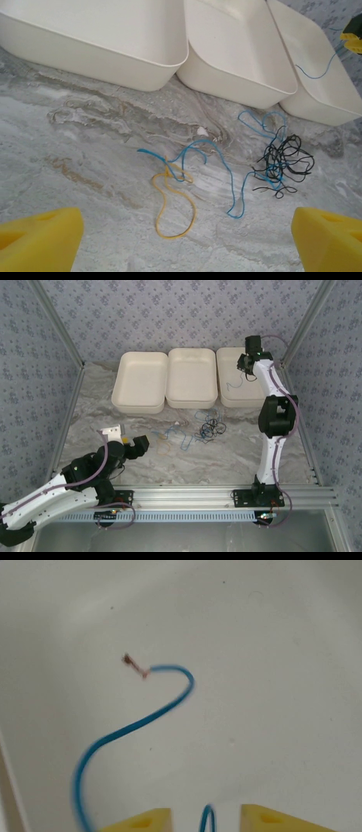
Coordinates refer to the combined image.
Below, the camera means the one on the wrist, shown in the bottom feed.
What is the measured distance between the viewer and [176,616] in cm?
25.7

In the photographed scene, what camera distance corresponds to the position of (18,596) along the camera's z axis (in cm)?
23.3

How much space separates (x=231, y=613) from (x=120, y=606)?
0.097 metres

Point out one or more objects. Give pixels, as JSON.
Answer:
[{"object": "blue cable", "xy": [122, 731]}]

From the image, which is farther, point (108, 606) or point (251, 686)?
point (108, 606)

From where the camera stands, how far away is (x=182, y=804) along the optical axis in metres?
0.227

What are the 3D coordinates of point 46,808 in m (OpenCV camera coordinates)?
(-0.085, 0.071, 0.195)

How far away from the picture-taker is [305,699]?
0.717 feet

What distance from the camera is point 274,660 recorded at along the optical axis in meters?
0.230

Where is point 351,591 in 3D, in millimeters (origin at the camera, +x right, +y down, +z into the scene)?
(114, -70, 195)

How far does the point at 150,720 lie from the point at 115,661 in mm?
61

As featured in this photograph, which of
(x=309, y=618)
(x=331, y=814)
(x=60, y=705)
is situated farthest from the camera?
(x=60, y=705)

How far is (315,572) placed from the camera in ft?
0.734

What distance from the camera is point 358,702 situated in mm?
209

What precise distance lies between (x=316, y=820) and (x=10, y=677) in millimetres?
239

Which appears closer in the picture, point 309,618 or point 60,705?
point 309,618

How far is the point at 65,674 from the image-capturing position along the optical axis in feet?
0.874

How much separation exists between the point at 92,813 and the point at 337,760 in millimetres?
185
